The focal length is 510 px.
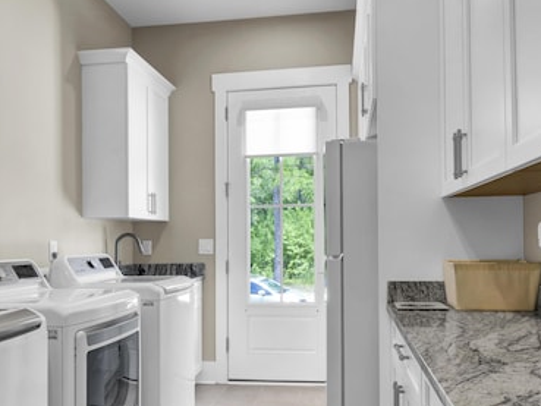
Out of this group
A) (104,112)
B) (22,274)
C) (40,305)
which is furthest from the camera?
(104,112)

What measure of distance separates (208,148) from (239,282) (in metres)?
1.09

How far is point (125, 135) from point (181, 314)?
1250 millimetres

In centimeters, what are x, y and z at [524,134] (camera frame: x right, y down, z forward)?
(59, -16, 121)

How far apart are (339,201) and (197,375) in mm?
2343

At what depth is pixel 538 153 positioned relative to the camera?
1113mm

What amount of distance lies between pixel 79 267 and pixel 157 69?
194cm

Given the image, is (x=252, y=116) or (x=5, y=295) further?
(x=252, y=116)

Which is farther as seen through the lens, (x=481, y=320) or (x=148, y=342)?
(x=148, y=342)

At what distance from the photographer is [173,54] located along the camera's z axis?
4.25 meters

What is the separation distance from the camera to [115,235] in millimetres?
3791

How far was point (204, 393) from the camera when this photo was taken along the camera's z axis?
3.73 meters

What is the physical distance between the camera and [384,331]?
2125 mm

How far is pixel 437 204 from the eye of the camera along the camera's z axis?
2.16 m

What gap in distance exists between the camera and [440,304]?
2.07 metres

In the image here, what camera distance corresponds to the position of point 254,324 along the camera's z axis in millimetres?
3990

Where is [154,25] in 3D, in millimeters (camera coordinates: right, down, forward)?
(-936, -1422, 4274)

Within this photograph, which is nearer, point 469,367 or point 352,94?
point 469,367

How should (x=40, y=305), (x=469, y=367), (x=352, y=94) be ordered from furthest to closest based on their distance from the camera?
1. (x=352, y=94)
2. (x=40, y=305)
3. (x=469, y=367)

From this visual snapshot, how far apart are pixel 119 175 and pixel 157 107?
0.79 m

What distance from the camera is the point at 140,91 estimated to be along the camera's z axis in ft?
11.6

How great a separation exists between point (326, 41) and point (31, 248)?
8.62ft

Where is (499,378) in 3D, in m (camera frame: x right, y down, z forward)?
(0.46, 0.35, 1.00)
